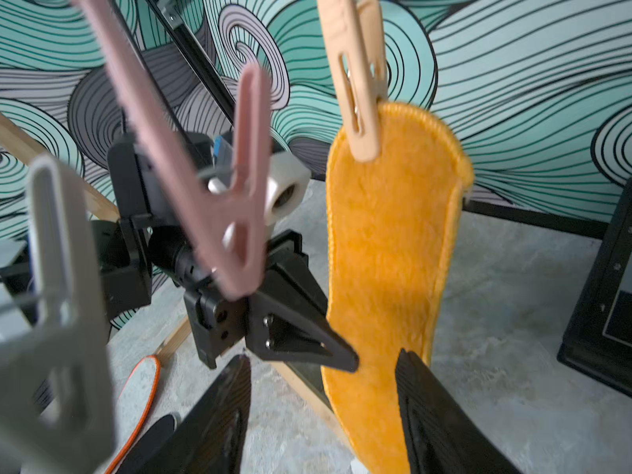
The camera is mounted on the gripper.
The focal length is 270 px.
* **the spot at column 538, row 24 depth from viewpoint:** 22.1 cm
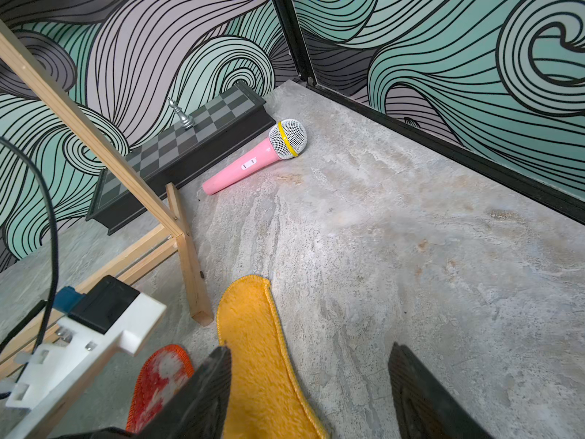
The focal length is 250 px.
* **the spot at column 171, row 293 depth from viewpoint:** 31.3 cm
